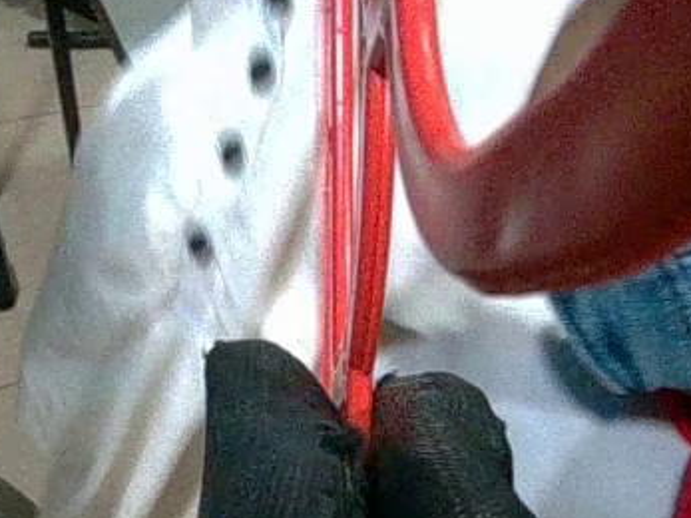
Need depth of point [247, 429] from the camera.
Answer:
Relative to the camera, point [247, 429] sits at a depth of 2.9 in.
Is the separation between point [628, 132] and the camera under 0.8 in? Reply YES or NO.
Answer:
NO
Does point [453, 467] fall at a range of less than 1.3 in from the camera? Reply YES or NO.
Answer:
NO
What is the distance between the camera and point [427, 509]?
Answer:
From the look of it, point [427, 509] is 2.6 in from the camera.
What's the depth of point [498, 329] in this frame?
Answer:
The image puts point [498, 329] at a depth of 10.6 in.
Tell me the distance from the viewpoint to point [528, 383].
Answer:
Measured from the camera, point [528, 383] is 10.2 in away.
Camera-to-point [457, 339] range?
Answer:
Point [457, 339] has a depth from the camera of 10.5 in.
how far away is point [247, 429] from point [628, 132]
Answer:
The Euclidean distance from point [628, 132] to point [247, 429] measures 1.7 in.
